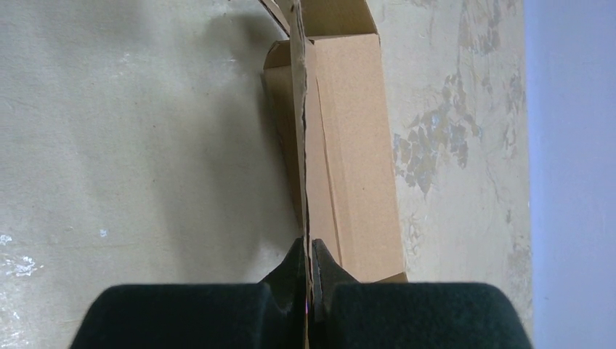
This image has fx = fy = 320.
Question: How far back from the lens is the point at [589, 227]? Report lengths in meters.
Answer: 0.511

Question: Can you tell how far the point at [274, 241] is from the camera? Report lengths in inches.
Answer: 11.4

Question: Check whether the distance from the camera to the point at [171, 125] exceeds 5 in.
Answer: yes

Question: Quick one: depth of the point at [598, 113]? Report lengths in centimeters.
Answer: 47.7

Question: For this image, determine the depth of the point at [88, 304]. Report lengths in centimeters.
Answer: 21.8

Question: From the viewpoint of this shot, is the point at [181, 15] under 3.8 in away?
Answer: no

